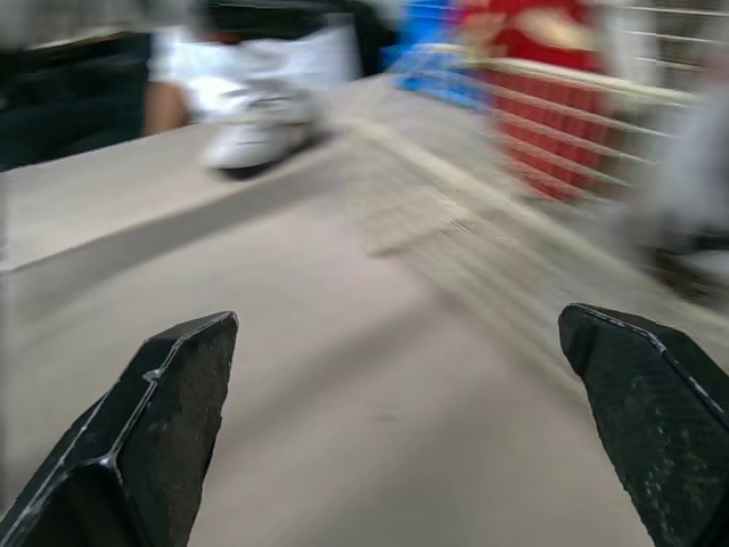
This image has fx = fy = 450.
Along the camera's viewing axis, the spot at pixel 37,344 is 304 mm out.
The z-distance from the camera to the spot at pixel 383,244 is 356 mm.
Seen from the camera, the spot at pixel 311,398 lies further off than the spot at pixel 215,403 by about 159 mm.
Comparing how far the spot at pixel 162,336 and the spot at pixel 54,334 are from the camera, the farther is the spot at pixel 54,334.
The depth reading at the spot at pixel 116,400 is 63 mm.
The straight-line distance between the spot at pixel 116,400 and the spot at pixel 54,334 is 310 mm.
